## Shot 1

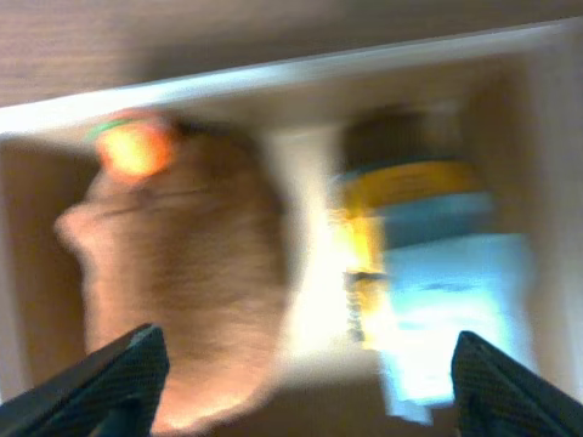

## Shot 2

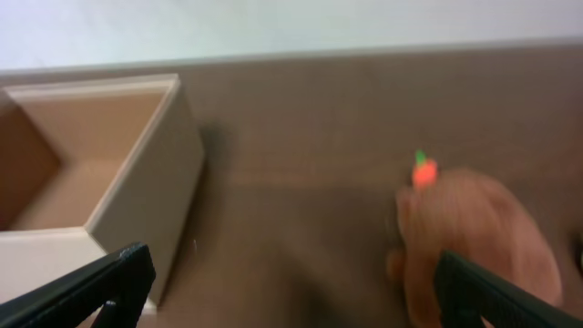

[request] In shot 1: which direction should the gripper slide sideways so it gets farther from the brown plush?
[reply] Right
